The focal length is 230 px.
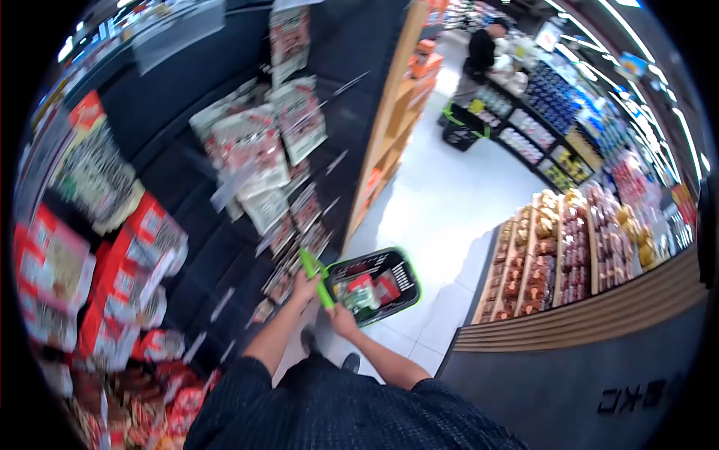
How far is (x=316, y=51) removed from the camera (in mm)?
502

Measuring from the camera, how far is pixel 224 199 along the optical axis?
12.56 inches

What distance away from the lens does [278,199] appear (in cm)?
84.5

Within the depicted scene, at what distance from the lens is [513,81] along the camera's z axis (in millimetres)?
2030

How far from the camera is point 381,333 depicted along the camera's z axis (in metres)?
1.528

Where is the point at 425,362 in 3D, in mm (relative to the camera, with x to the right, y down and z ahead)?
(446, 979, 1452)

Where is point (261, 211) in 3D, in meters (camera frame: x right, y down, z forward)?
(-0.388, -0.067, 0.803)

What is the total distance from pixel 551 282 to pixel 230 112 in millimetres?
1704

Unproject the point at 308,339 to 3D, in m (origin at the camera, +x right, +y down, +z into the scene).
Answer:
(-0.377, 0.734, 1.379)

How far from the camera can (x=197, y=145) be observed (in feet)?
1.593

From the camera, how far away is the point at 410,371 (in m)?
0.415

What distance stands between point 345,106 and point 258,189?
35.2 cm

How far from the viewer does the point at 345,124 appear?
0.673 m

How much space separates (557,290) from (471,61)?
2506 mm

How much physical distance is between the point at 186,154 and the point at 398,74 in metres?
0.614

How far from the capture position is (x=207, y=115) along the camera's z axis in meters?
0.456

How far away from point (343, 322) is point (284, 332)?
17.3cm
